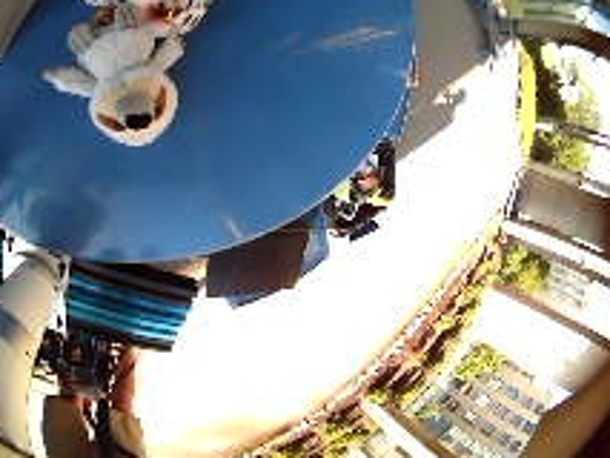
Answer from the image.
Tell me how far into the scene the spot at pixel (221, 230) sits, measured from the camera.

0.305 m

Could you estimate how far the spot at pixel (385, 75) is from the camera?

0.362 m

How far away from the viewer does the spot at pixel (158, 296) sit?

0.331 m

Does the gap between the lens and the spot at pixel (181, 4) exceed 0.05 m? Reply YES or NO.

YES

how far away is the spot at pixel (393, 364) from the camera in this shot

4.118 m

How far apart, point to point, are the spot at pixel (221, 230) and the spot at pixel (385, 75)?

0.435 m

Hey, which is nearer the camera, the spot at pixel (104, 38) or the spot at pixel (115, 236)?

the spot at pixel (104, 38)

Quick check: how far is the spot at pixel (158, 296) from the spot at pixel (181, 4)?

0.429 m

